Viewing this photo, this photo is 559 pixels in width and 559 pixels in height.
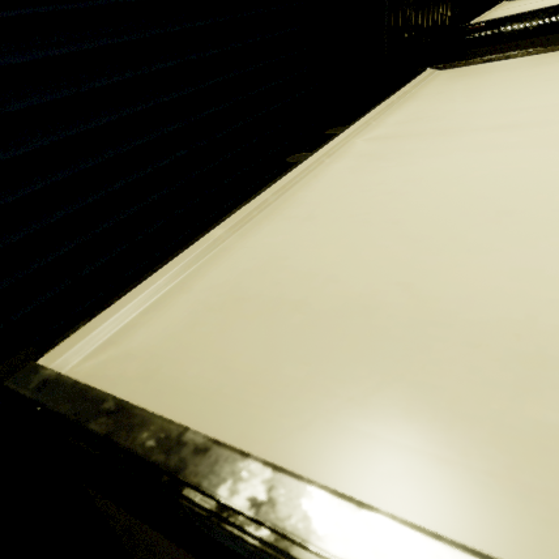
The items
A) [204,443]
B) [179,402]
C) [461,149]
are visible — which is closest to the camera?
[204,443]

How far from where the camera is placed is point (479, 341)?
0.57 metres

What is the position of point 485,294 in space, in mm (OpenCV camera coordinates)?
(300, 23, 649)

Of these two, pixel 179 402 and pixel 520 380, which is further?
pixel 179 402

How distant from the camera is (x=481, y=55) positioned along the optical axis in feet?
14.3

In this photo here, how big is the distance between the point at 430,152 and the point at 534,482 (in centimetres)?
106

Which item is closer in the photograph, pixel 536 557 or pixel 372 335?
pixel 536 557

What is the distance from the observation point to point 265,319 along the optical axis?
69 centimetres

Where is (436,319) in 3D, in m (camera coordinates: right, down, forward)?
(0.22, 0.06, 0.62)

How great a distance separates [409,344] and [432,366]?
0.16 ft

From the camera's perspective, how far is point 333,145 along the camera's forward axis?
150cm

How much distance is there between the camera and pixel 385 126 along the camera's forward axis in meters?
1.66

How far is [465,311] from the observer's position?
623mm

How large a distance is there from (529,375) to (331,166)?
3.21 ft

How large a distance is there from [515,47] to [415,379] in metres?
4.78

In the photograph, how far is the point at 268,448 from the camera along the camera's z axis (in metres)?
0.47

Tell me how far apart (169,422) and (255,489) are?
149 mm

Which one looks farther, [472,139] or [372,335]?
[472,139]

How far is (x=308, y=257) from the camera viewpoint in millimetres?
852

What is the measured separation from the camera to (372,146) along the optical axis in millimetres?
1447

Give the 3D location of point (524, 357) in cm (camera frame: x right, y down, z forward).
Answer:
(29, 9, 53)

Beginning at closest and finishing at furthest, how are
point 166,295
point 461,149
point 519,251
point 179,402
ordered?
point 179,402 → point 519,251 → point 166,295 → point 461,149

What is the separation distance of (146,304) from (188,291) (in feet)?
0.28
